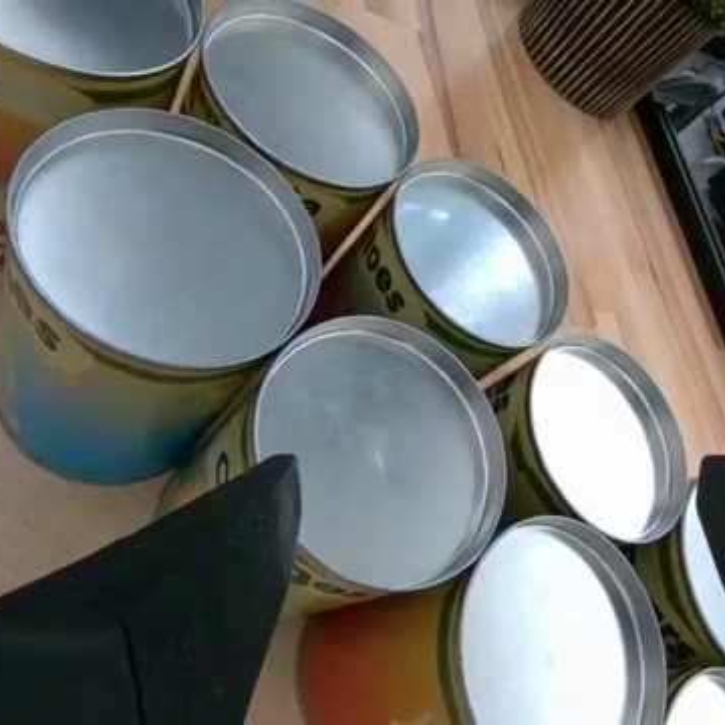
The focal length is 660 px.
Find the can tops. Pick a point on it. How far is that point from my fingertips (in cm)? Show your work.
Where the fingertips would meet: at (512, 476), depth ≈ 10.9 cm
Can tops: at (373, 444), depth ≈ 16.0 cm
Ahead = object depth − fingertip depth = 16.0 − 10.9 = 5.1 cm
Right of the fingertips ≈ -2.9 cm
Down from the fingertips ≈ 0.1 cm
Total distance = √(ahead² + right² + down²) = √(5.1² + (-2.9)² + 0.1²) = 5.9 cm
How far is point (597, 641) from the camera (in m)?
0.170
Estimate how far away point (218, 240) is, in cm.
15.9
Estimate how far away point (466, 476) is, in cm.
17.0
